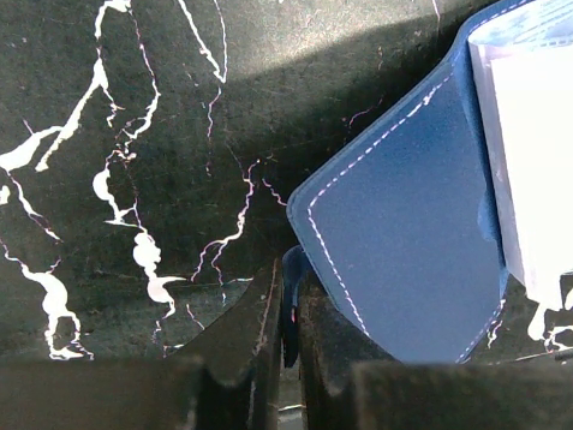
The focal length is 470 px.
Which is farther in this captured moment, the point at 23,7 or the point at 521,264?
the point at 521,264

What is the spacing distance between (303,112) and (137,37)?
0.163 feet

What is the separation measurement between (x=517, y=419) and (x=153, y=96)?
0.400 feet

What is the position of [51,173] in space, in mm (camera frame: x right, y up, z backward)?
(-67, 12, -135)

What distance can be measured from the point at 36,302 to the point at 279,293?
0.289 feet

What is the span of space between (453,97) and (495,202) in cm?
4.2

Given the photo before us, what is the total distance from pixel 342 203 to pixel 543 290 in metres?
0.092

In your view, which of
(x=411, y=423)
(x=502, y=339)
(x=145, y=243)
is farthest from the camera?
(x=502, y=339)

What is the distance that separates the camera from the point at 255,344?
8.6 cm

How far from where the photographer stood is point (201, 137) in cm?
13.9

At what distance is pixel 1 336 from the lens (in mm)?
159

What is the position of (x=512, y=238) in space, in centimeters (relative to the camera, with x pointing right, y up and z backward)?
(7.3, -0.8, -15.0)

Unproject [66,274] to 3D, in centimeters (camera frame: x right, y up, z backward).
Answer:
(-7.0, -1.9, -15.2)

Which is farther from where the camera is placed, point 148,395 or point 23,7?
point 23,7

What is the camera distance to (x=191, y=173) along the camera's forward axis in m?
0.144

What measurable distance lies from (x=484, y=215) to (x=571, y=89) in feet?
0.146

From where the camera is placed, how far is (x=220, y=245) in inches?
6.22

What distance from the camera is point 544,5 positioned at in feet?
0.419

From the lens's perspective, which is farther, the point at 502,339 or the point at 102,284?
the point at 502,339

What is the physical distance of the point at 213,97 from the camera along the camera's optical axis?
0.134 metres

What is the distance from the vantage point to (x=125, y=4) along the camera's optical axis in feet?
0.389

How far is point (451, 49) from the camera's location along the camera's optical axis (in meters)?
0.130

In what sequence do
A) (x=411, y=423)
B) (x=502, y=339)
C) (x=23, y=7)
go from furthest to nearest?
1. (x=502, y=339)
2. (x=23, y=7)
3. (x=411, y=423)
